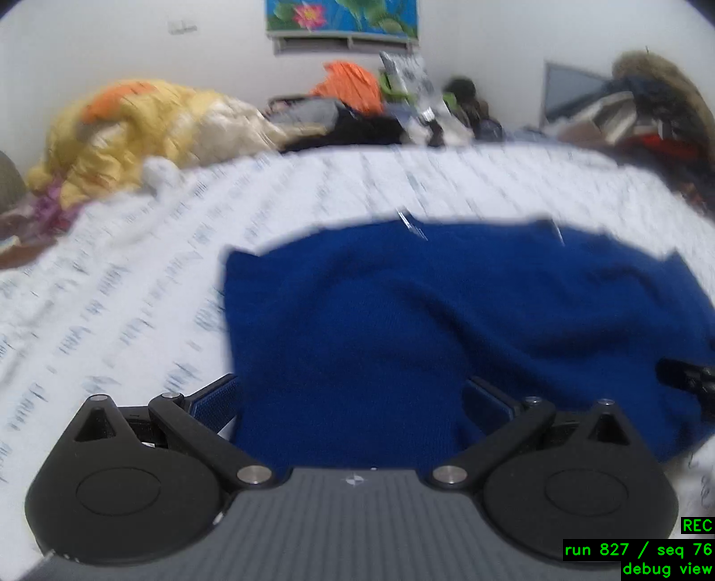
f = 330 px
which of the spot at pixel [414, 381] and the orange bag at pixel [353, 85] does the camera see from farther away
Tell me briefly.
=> The orange bag at pixel [353, 85] is further away.
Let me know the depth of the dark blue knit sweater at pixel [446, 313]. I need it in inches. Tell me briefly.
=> The depth is 8.3 inches.
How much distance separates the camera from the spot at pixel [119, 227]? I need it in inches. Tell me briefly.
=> Roughly 14.8 inches from the viewpoint.
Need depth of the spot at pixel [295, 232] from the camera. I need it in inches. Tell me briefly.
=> I'd say 13.6 inches.
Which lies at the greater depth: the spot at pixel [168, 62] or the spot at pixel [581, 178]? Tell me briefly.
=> Looks like the spot at pixel [168, 62].
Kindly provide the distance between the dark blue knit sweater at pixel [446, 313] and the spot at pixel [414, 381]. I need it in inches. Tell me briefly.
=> Approximately 2.0 inches.
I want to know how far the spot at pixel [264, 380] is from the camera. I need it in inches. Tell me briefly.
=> About 7.2 inches.
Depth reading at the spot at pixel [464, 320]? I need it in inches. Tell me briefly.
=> The spot at pixel [464, 320] sits about 7.9 inches away.
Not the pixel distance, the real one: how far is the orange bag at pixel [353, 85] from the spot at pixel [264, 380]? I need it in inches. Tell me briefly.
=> 59.4 inches or so.
